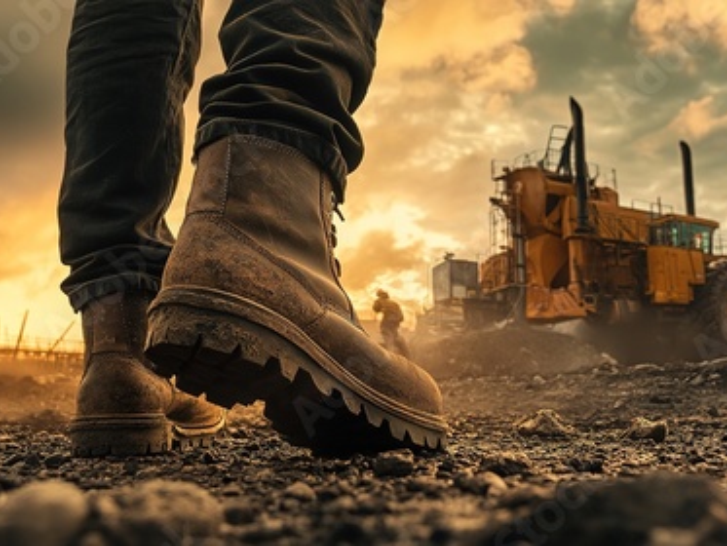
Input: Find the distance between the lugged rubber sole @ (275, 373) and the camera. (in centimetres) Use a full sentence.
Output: Relative to the camera, the lugged rubber sole @ (275, 373) sits at a depth of 86.5 centimetres.
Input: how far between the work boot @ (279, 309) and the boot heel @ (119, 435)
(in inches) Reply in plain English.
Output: Straight-line distance, the work boot @ (279, 309) to the boot heel @ (119, 435): 8.2 inches.
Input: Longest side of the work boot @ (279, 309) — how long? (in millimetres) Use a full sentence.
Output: The span of the work boot @ (279, 309) along its longest direction is 291 millimetres.
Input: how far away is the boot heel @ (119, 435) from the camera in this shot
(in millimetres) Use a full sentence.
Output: In camera coordinates, the boot heel @ (119, 435) has a depth of 944 millimetres.
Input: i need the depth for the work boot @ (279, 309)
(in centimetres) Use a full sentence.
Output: Along the camera's viewing axis, the work boot @ (279, 309) is 88.0 centimetres out.
